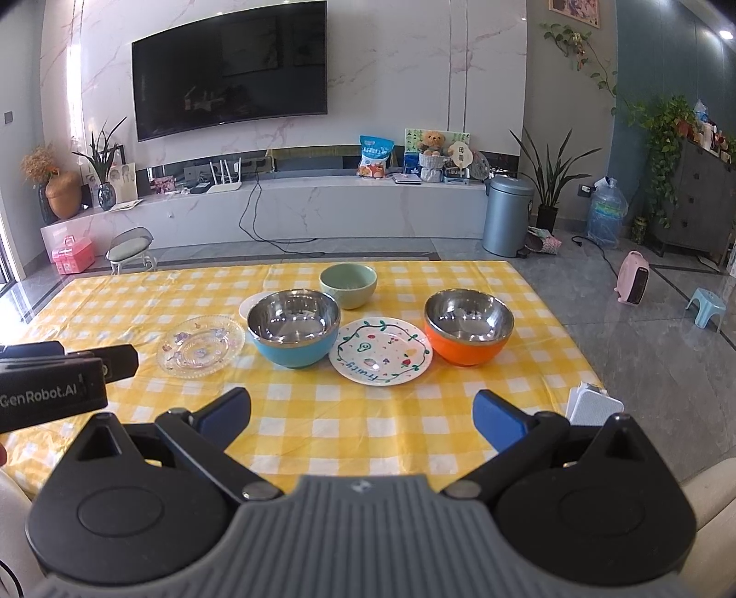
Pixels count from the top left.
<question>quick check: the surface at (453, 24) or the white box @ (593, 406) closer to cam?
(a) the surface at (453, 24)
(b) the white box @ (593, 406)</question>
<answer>(b)</answer>
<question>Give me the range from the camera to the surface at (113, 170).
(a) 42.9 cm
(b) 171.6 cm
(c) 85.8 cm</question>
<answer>(b)</answer>
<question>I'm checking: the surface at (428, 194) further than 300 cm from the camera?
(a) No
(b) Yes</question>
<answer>(a)</answer>
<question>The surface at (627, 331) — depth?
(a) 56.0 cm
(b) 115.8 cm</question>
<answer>(b)</answer>
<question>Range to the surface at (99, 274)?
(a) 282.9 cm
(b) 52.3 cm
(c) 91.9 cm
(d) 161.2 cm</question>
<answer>(d)</answer>
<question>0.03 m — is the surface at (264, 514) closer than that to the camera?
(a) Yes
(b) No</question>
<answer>(b)</answer>
